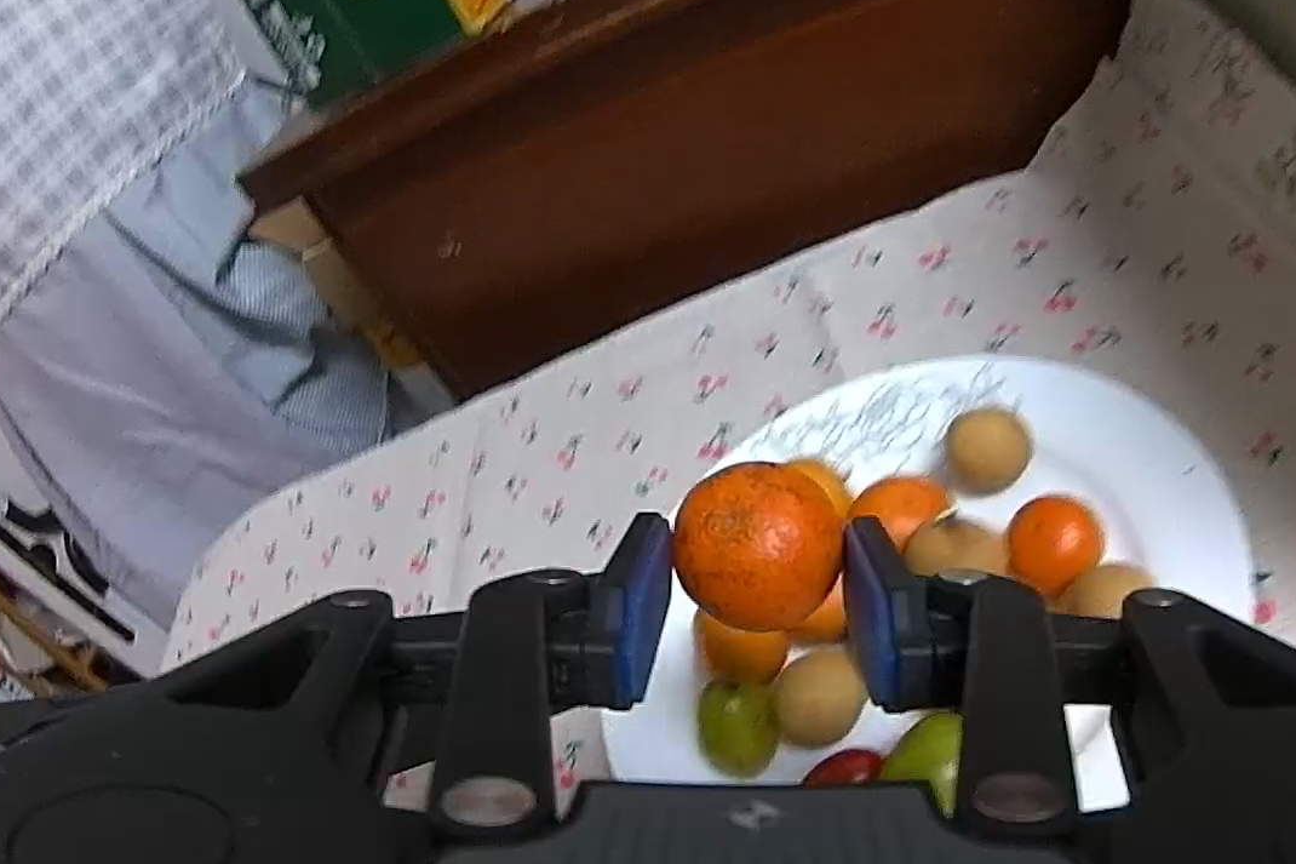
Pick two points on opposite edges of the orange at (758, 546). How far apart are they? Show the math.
Real span ≈ 2.7 cm
Endpoints: (758, 463), (758, 630)
Span in pixels = 630 - 463 = 167 px
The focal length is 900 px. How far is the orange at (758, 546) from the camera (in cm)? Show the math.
Distance from the camera = focal length * real span / span in pixels = 900 * 2.7 / 167 = 14.6 cm
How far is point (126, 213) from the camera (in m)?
0.576
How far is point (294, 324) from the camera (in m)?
0.667
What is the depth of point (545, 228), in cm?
47.5
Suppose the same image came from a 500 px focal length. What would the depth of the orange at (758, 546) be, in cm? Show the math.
Distance from the camera = focal length * real span / span in pixels = 500 * 2.7 / 167 = 8.1 cm
